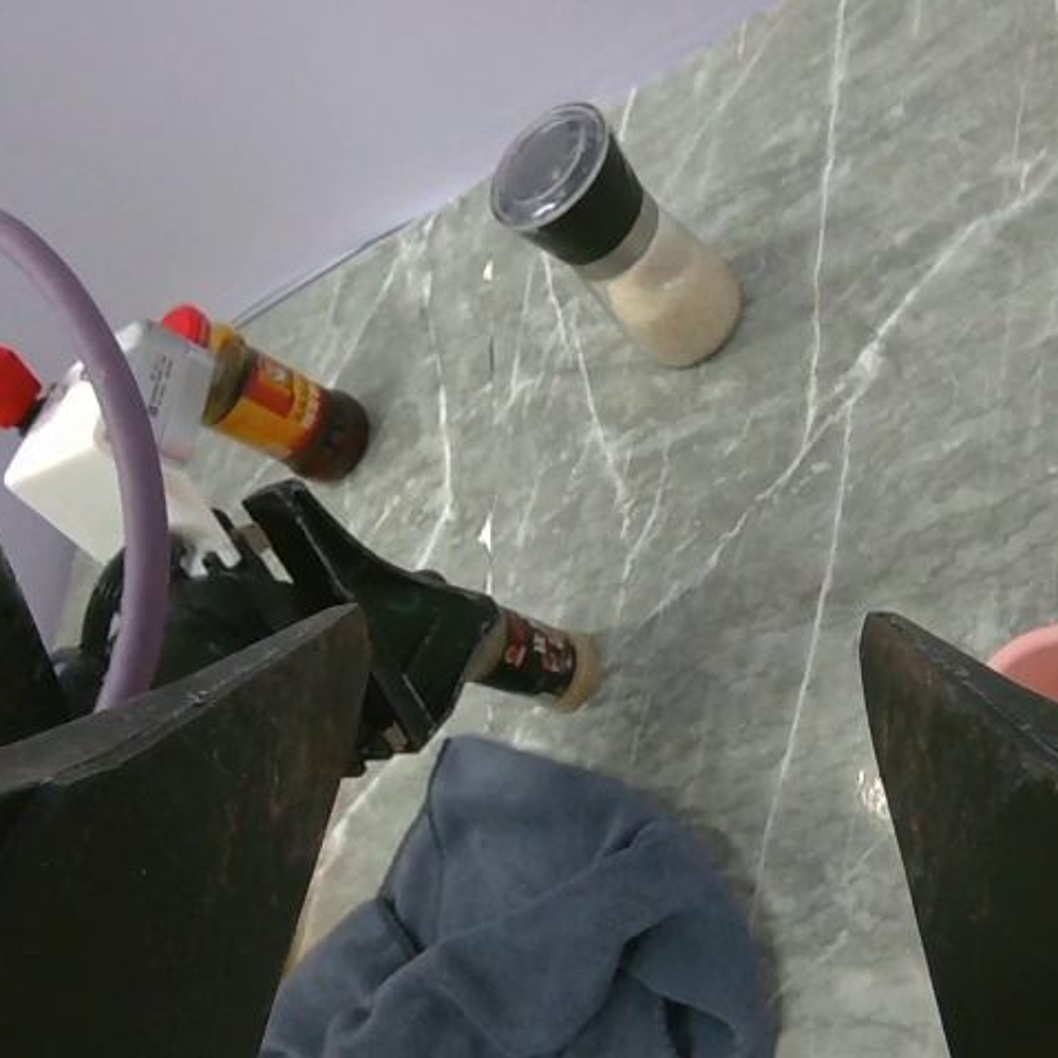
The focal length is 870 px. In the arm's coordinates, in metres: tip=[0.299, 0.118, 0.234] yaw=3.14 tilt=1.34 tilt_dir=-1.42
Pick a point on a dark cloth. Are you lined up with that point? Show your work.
Dark cloth: pixel (546, 917)
Spot straight below the gripper: (971, 783)
Error right in the image ≈ -0.172 m
Error up in the image ≈ -0.045 m
Image right, in the arm's axes = (cos(yaw), sin(yaw)) = (cos(3.14), sin(3.14)) = (-1.000, 0.002)
Image up, in the arm's axes = (-sin(yaw), cos(yaw)) = (-0.002, -1.000)
Move = error right × image right + error up × image up = -0.172 × (-1.000, 0.002) + (-0.045) × (-0.002, -1.000) = (0.172, 0.045) m
Target = tip + move = (0.299, 0.118) + (0.172, 0.045) = (0.471, 0.163) m
Distance to move = √(0.172² + 0.045²) = 0.178 m
Lined up (within 0.02 m)? 0.178 ≥ 0.02, so no
